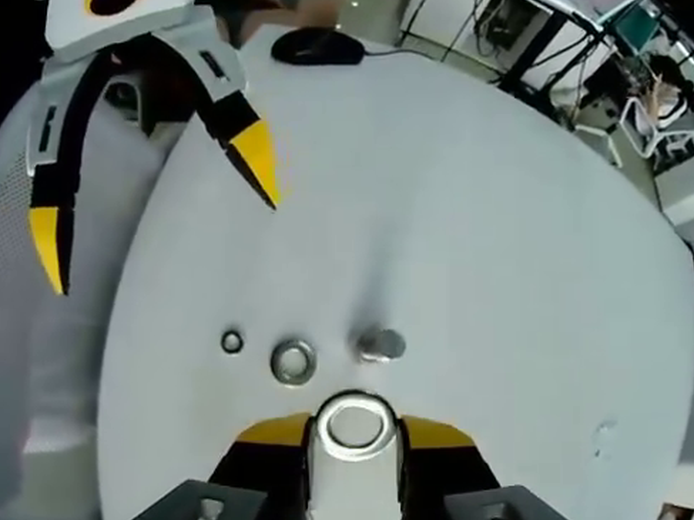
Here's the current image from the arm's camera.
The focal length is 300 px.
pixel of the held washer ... 355,425
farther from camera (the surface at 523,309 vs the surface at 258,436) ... the surface at 523,309
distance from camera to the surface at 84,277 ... 20.0 cm
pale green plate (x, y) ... no pale green plate in this image
